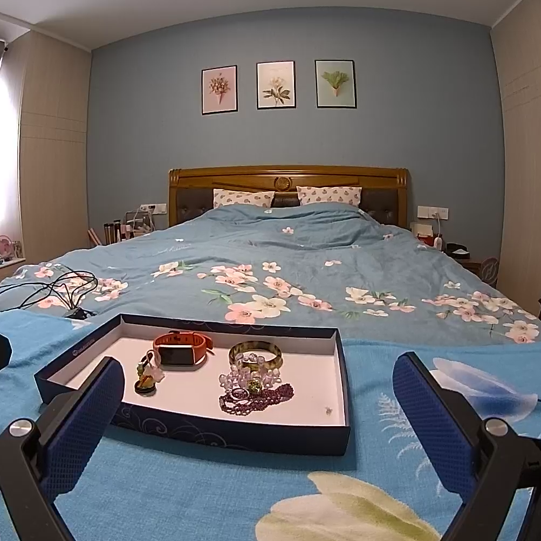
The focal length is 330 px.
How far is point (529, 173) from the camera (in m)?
1.610
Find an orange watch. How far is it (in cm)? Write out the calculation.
Location: (175, 347)
Opposite edges: (152, 347), (210, 349)
Apparent span = √((210 - 152)² + (349 - 347)²) = 58 px
True span ≈ 6.7 cm
Depth = focal length × true span / apparent span = 330 × 6.7 / 58 = 38.1 cm
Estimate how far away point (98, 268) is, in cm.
114.4
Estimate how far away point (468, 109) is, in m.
1.918
